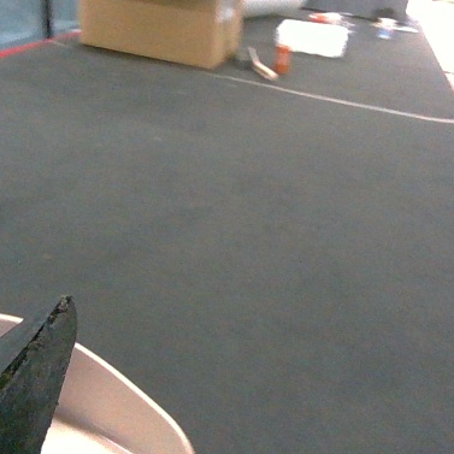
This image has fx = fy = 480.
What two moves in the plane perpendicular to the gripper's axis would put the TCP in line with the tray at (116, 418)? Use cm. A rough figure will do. Shift 7 centimetres left and 16 centimetres down.
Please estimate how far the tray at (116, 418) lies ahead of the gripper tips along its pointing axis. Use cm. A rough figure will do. Something like 8 centimetres.
